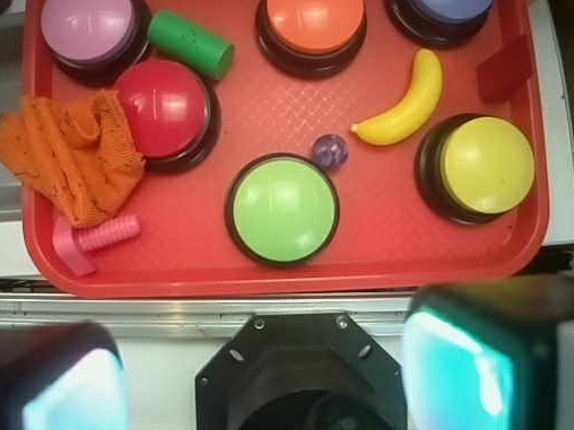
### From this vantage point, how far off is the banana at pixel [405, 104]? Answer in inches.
I'd say 11.1 inches.

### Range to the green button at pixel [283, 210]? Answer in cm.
That's 26.2 centimetres.

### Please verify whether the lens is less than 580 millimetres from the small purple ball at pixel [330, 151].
Yep

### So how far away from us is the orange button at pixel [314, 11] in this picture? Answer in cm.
26.4 centimetres, roughly.

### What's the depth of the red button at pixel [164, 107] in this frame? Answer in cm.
Close to 25.5 centimetres.

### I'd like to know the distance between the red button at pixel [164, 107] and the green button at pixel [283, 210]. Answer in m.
approx 0.110 metres

